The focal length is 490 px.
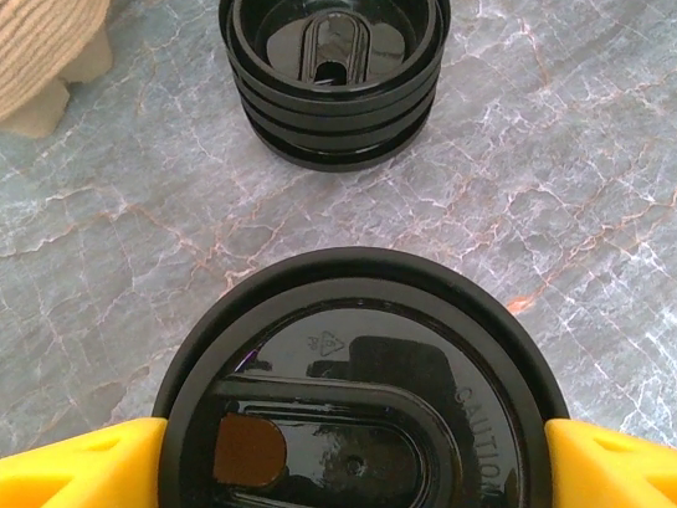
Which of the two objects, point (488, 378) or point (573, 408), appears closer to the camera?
point (488, 378)

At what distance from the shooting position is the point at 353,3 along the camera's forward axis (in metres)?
0.21

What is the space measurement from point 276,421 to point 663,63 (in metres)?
0.26

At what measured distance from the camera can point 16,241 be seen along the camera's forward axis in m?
0.24

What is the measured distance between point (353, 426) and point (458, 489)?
2.2cm

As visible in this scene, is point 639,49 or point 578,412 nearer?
point 578,412

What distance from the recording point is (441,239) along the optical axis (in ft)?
0.74

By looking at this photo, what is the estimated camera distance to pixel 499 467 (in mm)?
86

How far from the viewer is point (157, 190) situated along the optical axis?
0.795ft

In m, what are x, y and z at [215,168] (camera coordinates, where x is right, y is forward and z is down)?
(-0.061, 0.243, -0.042)

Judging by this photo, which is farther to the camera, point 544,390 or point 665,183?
point 665,183

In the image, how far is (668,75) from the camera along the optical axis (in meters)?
0.24

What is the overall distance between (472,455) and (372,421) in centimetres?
1.9

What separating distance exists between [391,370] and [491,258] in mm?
143

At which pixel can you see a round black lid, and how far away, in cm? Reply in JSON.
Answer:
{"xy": [355, 375], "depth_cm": 9.2}

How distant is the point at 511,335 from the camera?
94mm

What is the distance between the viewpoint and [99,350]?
0.22 meters

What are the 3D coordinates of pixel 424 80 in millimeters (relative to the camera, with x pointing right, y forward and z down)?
(32, 185, -66)
